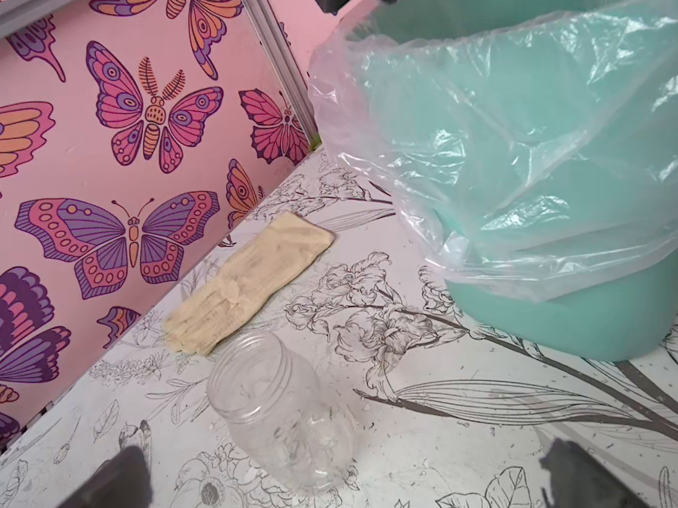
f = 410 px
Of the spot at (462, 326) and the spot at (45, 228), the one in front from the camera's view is the spot at (462, 326).
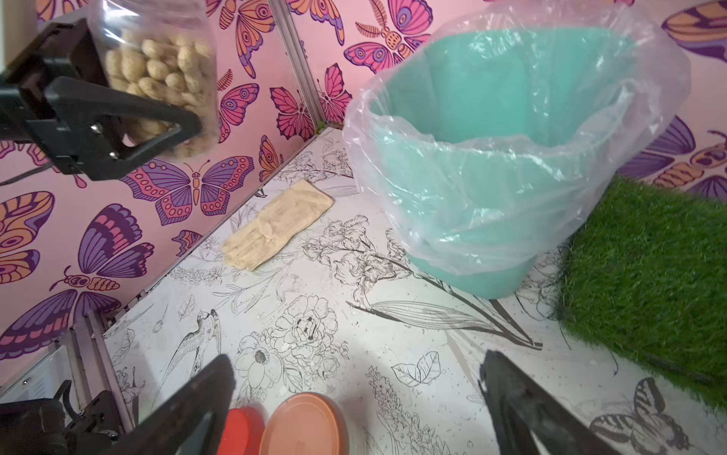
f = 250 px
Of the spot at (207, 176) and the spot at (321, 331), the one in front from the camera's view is the spot at (321, 331).
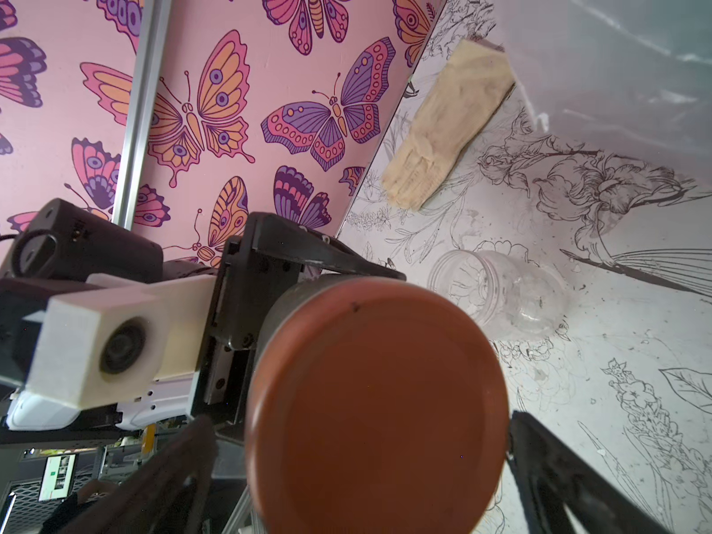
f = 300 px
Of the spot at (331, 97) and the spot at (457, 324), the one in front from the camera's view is the spot at (457, 324).
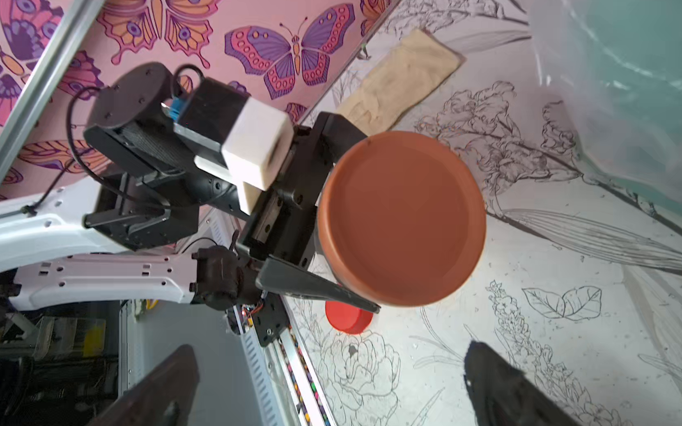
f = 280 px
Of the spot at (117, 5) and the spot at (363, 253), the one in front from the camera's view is the spot at (363, 253).
